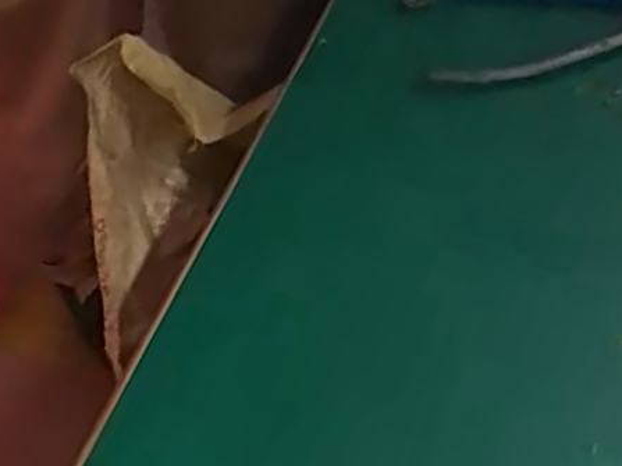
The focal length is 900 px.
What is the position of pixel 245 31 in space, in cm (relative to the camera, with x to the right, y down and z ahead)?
(-5.9, -18.3, 82.4)

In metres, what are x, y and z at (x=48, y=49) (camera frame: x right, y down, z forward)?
(-0.202, -0.141, 0.701)

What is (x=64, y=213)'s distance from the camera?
0.929 m

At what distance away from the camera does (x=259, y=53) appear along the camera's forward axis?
84.5 cm

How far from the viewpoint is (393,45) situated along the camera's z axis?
352 millimetres

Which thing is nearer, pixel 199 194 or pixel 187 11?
pixel 199 194

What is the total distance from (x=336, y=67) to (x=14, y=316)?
0.871 meters

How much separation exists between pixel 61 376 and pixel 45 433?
3.44 inches

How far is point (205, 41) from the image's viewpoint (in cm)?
86.6

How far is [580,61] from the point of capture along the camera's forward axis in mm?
338

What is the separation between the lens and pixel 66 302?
42.93 inches

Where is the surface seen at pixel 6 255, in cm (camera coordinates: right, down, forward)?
(-34.9, 2.6, 104.7)

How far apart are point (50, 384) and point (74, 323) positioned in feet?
0.325

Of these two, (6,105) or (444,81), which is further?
(6,105)

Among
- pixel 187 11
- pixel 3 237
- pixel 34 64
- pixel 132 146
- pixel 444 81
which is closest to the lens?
pixel 444 81

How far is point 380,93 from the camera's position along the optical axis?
0.341 meters

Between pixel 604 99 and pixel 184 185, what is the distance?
0.402 m

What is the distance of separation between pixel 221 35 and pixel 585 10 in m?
0.527

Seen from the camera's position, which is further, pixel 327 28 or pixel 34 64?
pixel 34 64

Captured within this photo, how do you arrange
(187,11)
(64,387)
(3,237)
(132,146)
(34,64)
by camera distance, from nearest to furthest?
1. (132,146)
2. (34,64)
3. (187,11)
4. (3,237)
5. (64,387)

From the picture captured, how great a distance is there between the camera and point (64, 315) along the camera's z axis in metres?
1.101

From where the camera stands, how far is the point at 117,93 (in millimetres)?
626

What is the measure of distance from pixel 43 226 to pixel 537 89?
0.744 m
